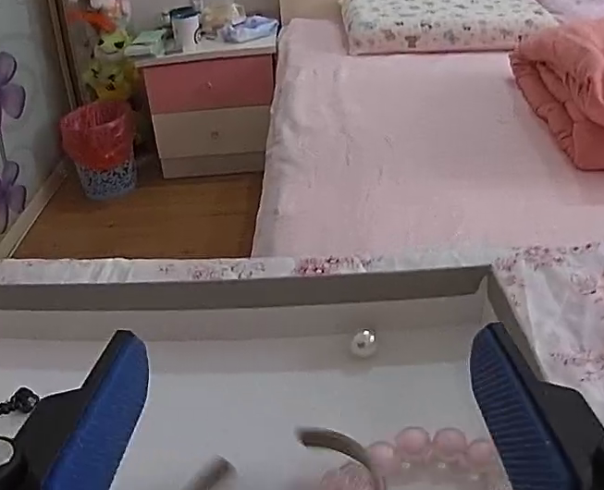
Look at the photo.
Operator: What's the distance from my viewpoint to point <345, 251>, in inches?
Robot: 33.1 inches
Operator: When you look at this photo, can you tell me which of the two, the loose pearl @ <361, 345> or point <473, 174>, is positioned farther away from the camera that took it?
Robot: point <473, 174>
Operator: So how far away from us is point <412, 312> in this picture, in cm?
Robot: 25.1 centimeters
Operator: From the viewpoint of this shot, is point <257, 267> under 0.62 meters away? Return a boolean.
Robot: true
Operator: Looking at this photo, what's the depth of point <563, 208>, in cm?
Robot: 88.2 centimeters
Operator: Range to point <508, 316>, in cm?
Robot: 22.2 centimeters
